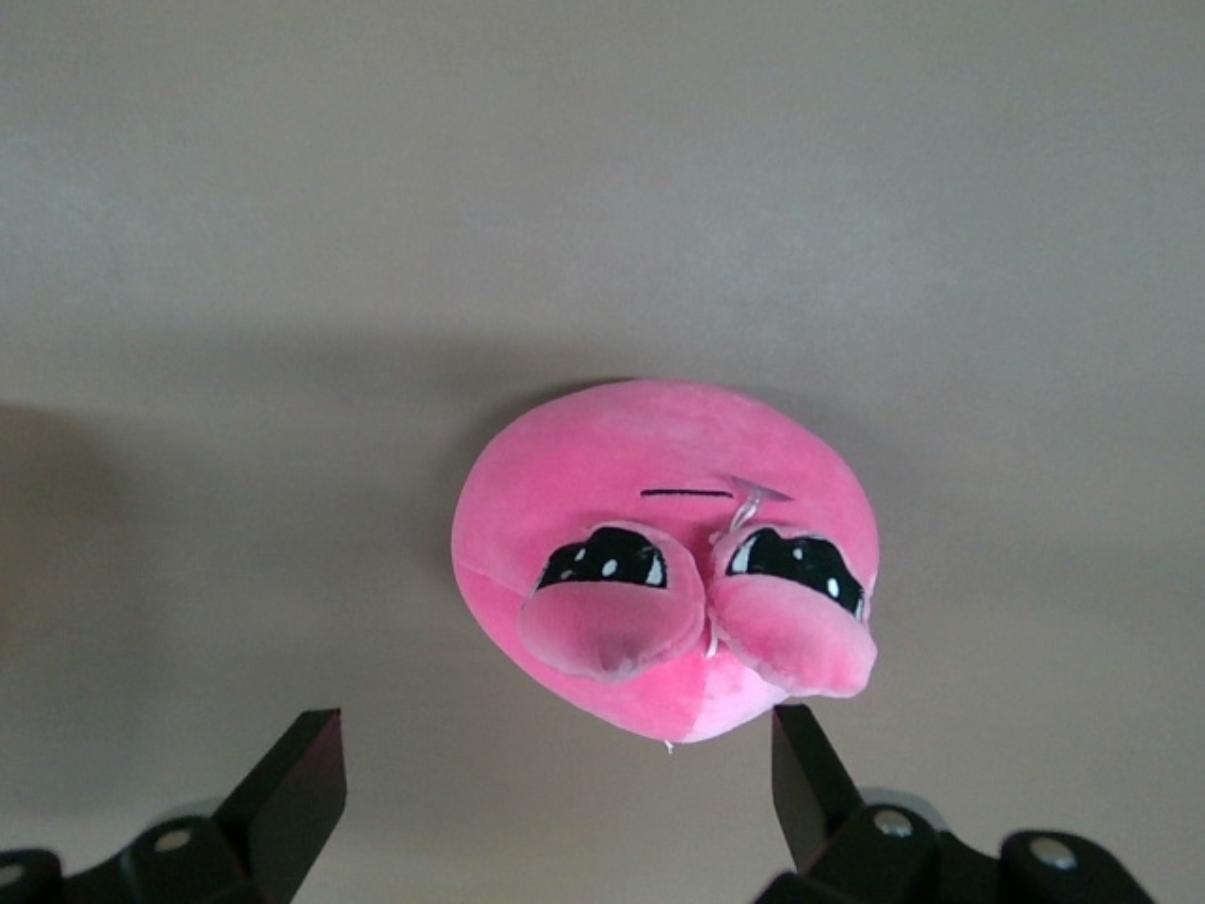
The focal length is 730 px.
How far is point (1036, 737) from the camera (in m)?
0.42
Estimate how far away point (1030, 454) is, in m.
0.39
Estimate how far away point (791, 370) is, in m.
0.38
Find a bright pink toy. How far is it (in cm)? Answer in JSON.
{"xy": [667, 547], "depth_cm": 23.4}
